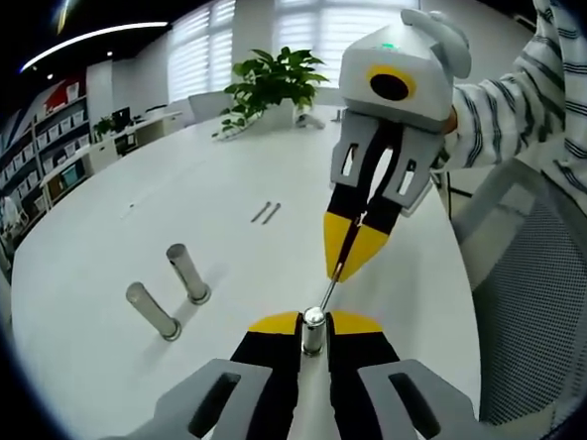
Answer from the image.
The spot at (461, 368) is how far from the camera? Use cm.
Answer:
10.9 centimetres.
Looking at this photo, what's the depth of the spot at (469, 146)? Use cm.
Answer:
14.6 centimetres.
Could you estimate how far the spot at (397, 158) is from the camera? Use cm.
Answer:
13.2 centimetres.
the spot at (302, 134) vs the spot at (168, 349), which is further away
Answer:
The spot at (302, 134).
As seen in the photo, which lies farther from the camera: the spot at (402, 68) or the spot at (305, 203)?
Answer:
The spot at (305, 203).
